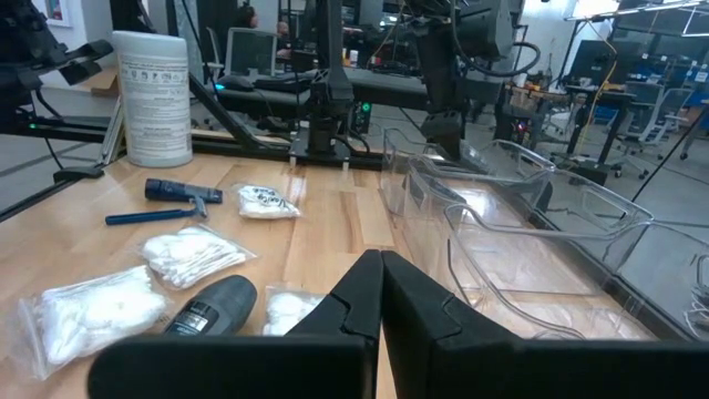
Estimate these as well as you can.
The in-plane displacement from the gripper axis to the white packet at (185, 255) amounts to 17.9 centimetres left and 12.2 centimetres down.
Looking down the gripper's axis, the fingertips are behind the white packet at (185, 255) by 22.4 centimetres.
